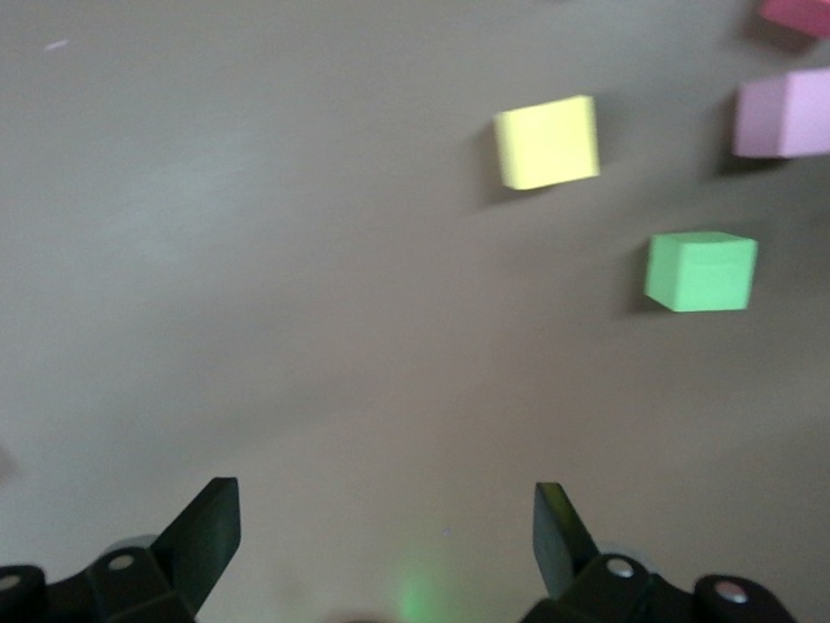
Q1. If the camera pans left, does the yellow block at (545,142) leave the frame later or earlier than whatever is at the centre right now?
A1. earlier

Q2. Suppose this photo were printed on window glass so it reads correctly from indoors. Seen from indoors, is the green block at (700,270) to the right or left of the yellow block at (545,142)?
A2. right

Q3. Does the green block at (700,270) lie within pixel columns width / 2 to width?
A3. yes

